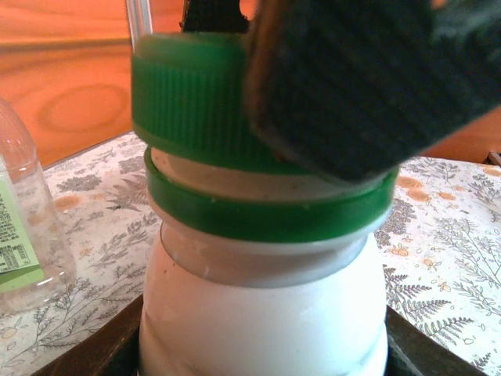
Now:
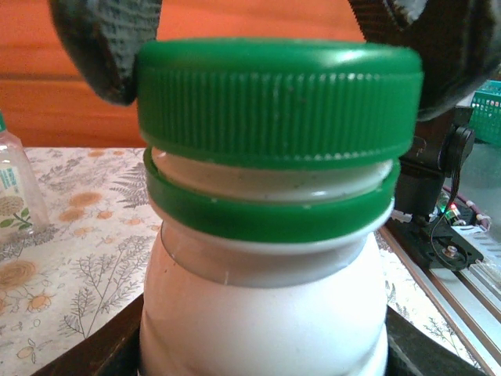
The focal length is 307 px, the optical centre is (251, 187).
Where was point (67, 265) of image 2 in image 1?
hidden
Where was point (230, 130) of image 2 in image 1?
moved
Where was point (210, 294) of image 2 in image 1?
moved
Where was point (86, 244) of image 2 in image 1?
hidden
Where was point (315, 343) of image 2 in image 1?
moved
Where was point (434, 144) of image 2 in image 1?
out of view
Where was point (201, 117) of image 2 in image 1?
moved
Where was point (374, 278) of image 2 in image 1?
on the gripper
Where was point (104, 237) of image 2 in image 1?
hidden
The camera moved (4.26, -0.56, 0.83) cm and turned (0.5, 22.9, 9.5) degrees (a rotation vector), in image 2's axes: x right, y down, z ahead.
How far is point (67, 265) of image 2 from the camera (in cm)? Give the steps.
Match in image 1: hidden, so can't triangulate
Estimated depth: about 29.7 cm
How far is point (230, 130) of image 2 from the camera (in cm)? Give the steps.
Match in image 1: it moved, so can't triangulate
Estimated depth: about 4.6 cm
